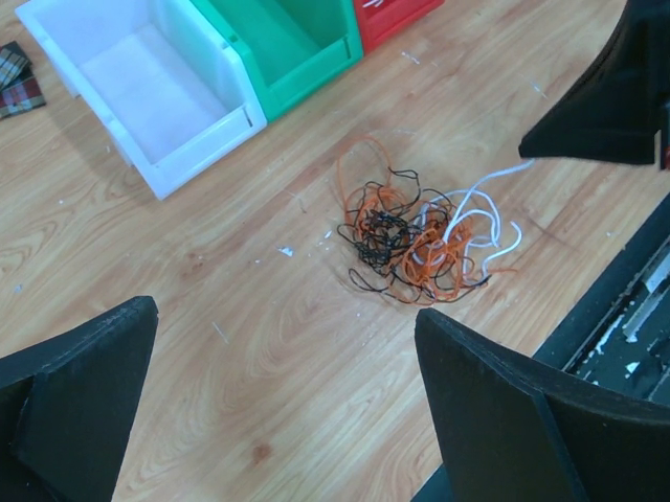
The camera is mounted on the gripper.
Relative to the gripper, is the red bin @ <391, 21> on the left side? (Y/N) N
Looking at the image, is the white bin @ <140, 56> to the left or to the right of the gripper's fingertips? left
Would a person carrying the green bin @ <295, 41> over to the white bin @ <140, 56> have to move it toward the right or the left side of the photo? left
